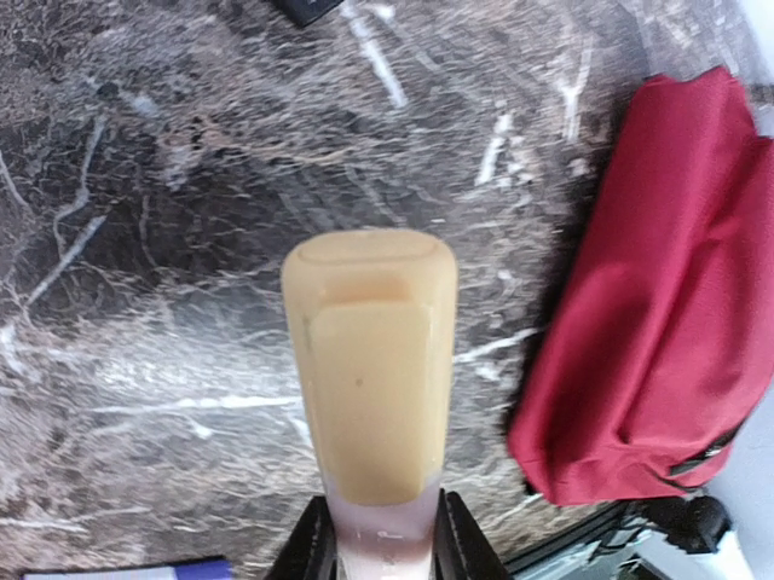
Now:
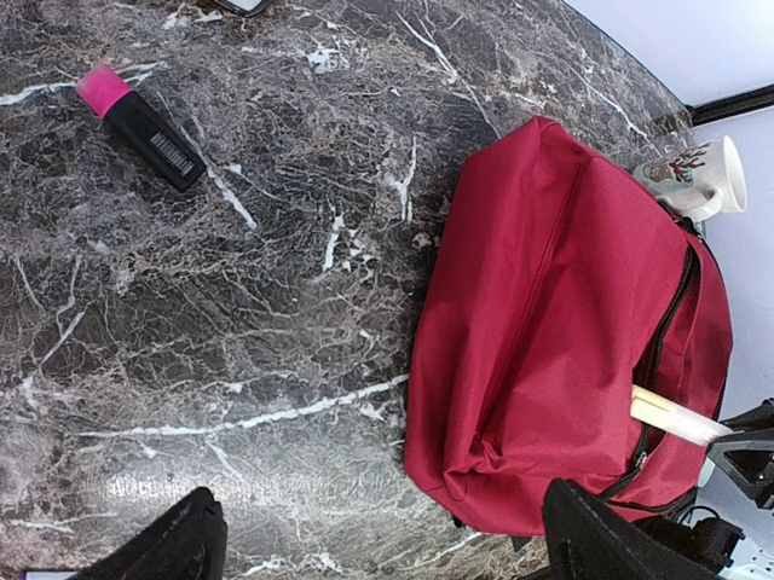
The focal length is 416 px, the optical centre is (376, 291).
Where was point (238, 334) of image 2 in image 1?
hidden
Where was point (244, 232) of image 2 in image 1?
[385, 110]
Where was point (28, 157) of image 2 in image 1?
out of view
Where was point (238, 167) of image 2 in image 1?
[389, 10]
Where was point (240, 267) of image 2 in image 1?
[372, 162]
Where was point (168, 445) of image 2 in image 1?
[233, 421]
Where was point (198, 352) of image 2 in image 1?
hidden
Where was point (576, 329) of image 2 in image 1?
[715, 315]
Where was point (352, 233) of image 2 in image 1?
[515, 142]
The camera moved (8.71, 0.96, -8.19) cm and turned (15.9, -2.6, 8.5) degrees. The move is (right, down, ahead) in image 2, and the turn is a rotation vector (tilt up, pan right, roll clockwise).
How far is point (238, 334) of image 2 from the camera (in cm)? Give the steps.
In image 1: hidden, so can't triangulate
Estimated depth ≈ 24.8 cm
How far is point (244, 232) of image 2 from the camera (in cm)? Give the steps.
In image 1: (385, 110)
Lens distortion: too large to triangulate
Estimated depth ≈ 25.2 cm
